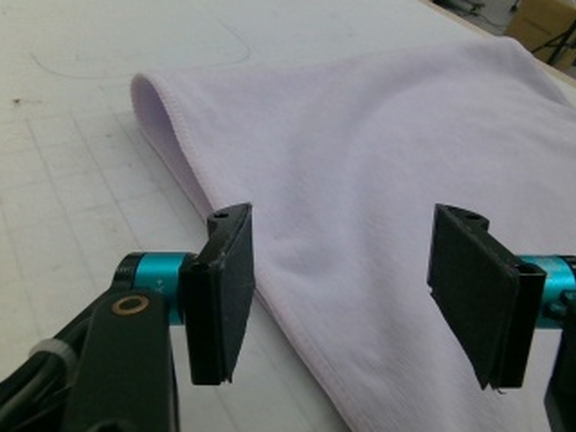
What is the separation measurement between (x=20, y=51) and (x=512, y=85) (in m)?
0.390

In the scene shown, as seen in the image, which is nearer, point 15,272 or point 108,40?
point 15,272

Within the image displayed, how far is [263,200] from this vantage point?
190 millimetres

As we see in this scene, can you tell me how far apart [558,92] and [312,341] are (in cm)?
37.7

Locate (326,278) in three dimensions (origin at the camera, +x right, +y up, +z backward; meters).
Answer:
(0.017, -0.026, -0.166)

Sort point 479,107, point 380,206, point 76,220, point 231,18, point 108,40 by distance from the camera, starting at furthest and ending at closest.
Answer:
point 231,18 → point 479,107 → point 108,40 → point 380,206 → point 76,220

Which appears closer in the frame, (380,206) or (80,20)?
(380,206)

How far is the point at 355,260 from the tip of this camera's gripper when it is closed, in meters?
0.066

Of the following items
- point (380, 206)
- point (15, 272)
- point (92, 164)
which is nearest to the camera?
point (15, 272)

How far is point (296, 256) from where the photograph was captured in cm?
17.1

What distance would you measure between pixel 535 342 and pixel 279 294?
113 millimetres

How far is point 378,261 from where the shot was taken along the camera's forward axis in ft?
0.584

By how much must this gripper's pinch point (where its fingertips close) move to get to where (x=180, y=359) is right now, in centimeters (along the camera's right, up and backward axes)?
(-4.5, -3.4, 0.0)

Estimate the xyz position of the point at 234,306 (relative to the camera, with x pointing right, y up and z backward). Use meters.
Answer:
(-0.011, -0.019, -0.083)

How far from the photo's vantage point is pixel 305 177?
21.0cm

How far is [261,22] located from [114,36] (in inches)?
5.16

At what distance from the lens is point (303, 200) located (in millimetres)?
197

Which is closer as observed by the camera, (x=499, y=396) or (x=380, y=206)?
(x=499, y=396)

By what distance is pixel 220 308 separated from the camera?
0.241 feet

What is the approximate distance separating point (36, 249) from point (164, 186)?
57 millimetres

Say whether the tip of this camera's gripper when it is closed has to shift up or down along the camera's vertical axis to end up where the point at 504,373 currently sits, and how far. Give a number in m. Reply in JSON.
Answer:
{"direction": "down", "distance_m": 0.022}

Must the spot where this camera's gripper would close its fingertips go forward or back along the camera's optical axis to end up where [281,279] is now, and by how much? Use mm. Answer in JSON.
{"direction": "forward", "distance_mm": 45}

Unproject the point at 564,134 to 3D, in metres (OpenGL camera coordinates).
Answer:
(0.233, 0.069, -0.317)

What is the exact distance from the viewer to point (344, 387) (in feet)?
0.439

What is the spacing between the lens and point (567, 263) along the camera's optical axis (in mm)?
74

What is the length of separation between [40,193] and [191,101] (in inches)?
3.22

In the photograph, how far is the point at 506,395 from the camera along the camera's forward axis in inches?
5.61
